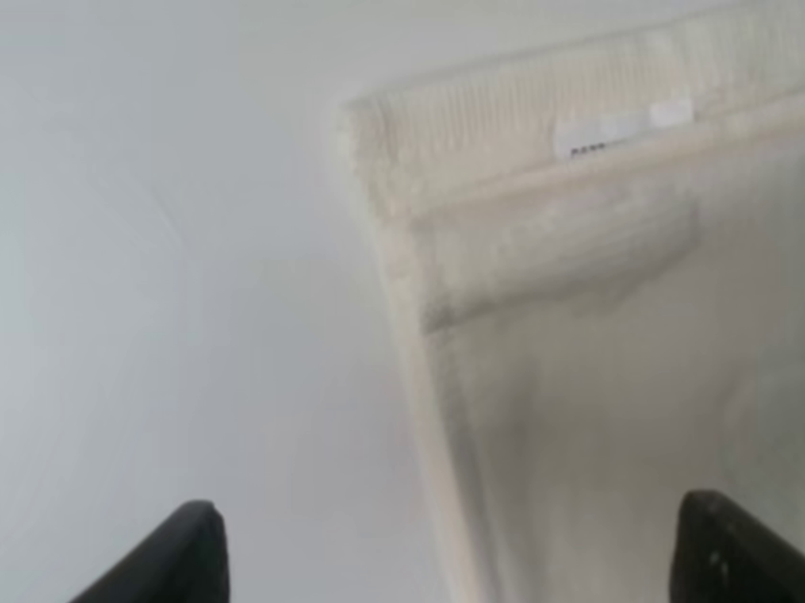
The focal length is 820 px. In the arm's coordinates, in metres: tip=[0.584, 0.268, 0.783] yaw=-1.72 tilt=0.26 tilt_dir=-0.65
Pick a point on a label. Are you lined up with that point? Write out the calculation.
Label: at (621, 125)
Spot straight below the gripper: (402, 431)
Error right in the image ≈ 0.045 m
Error up in the image ≈ 0.063 m
Image right, in the arm's axes = (cos(yaw), sin(yaw)) = (cos(-1.72), sin(-1.72)) = (-0.149, -0.989)
Image up, in the arm's axes = (-sin(yaw), cos(yaw)) = (0.989, -0.149)
Move = error right × image right + error up × image up = 0.045 × (-0.149, -0.989) + 0.063 × (0.989, -0.149) = (0.056, -0.054) m
Target = tip + move = (0.584, 0.268) + (0.056, -0.054) = (0.640, 0.214) m
Length of the move = √(0.056² + (-0.054)²) = 0.078 m
Lined up (within 0.02 m)? 0.078 ≥ 0.02, so no
